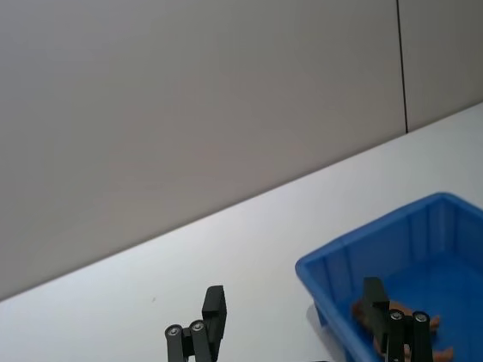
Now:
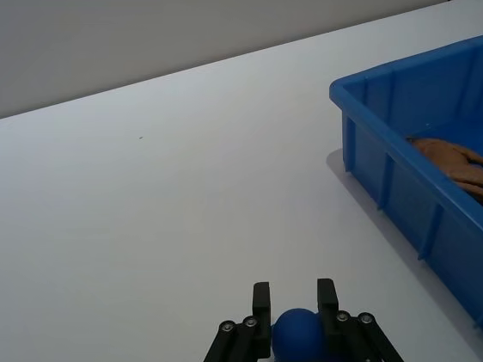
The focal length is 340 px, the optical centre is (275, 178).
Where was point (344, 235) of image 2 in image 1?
out of view
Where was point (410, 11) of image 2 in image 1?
[376, 145]
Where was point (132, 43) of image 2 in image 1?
[145, 210]
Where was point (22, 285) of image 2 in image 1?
out of view
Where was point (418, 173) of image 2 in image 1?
[356, 355]
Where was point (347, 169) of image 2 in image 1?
[322, 324]
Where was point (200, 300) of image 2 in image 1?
out of view
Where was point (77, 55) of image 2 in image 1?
[101, 227]
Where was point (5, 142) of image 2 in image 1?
[41, 314]
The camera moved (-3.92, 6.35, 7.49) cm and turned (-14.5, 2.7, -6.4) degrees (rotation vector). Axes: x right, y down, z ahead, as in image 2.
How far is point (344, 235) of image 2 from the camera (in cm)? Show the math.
Match in image 1: out of view, so can't triangulate
Depth ≈ 23.2 cm
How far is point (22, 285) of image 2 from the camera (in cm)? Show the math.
Match in image 1: out of view, so can't triangulate
Depth ≈ 23.0 cm
